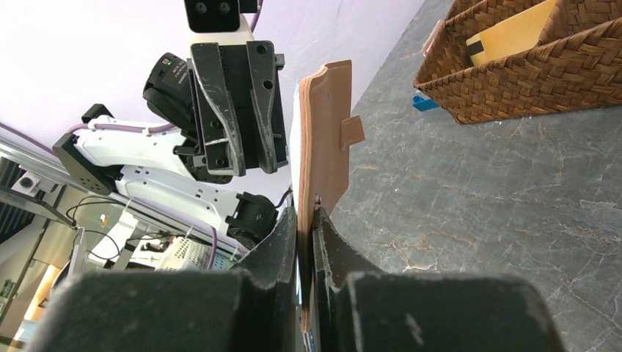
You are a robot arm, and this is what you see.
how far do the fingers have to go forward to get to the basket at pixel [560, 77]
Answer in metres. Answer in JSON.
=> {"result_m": 0.123}
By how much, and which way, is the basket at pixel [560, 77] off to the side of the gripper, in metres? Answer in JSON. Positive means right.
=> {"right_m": 0.188}
